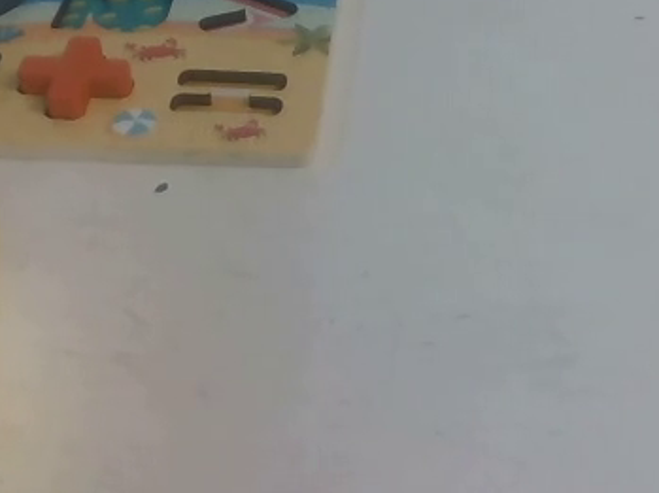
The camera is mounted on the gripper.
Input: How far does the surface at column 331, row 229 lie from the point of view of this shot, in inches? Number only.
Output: 12.9
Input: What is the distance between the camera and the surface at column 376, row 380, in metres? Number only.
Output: 0.286
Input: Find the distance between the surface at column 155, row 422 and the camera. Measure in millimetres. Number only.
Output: 279
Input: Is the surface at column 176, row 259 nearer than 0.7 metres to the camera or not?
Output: yes
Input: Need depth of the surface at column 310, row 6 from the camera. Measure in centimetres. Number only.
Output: 40.4
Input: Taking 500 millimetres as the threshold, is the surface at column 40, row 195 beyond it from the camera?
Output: no
